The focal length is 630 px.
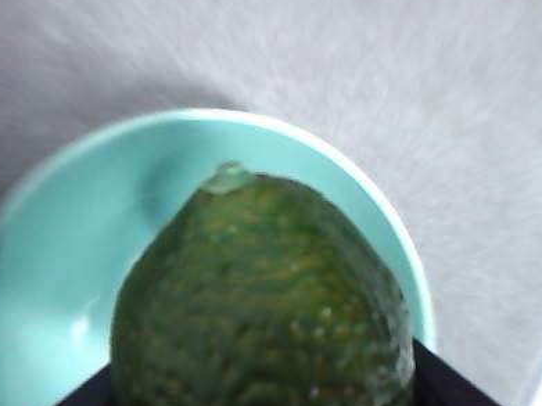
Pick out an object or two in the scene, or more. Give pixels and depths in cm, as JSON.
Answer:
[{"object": "fruit", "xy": [264, 355], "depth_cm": 8.7}, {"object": "bowl", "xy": [32, 287], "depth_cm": 19.1}]

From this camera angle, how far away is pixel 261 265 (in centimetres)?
9.6

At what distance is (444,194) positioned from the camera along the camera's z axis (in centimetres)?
23.9

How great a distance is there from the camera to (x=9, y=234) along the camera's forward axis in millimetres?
175

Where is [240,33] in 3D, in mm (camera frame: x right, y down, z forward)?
(-11, -62, 230)

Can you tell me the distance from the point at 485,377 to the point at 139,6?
18.5 cm

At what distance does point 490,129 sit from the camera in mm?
247

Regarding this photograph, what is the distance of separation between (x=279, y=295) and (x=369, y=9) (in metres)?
0.179

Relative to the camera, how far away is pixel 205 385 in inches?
3.44

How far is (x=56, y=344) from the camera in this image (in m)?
0.197

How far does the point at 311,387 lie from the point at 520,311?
179mm

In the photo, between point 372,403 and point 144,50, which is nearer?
point 372,403

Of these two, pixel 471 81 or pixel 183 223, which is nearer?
pixel 183 223

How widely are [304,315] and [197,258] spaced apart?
20 millimetres

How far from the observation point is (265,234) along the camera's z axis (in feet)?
0.328

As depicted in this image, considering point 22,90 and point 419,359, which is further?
point 22,90

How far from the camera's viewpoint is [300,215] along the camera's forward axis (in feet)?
0.344

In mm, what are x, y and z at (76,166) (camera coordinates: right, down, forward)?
(-52, -10, 171)
